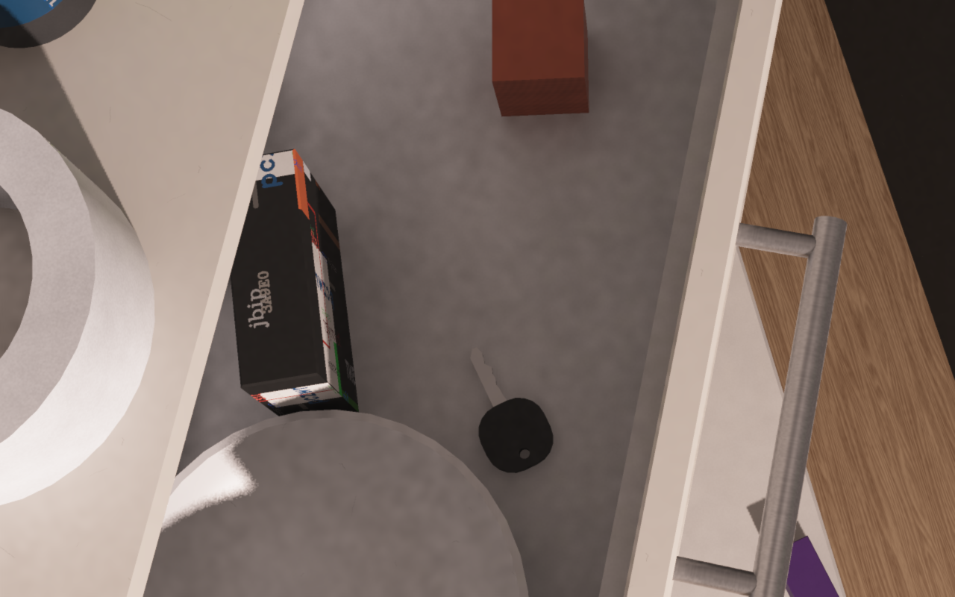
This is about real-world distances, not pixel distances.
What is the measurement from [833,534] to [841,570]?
4.2cm

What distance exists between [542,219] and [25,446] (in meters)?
0.24

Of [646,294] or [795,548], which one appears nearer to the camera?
[646,294]

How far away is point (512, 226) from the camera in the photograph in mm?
577

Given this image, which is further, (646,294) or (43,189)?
(646,294)

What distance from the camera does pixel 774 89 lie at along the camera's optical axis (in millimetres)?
1888

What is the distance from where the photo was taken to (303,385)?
50.9cm

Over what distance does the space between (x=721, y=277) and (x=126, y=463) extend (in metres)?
0.18

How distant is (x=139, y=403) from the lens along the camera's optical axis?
43.2cm

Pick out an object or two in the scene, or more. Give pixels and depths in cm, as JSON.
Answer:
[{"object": "box", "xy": [292, 295], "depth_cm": 50.7}]

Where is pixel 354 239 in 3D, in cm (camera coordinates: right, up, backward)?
(-4.9, 2.3, -58.3)

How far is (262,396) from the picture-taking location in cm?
51.7

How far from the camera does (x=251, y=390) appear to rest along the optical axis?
50.6 centimetres

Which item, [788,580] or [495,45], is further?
[788,580]

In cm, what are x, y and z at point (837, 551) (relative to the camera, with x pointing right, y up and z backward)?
(42.2, -29.6, -172.8)

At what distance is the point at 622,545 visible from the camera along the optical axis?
442 mm

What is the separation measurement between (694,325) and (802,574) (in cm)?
40.5

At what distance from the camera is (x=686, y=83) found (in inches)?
22.98
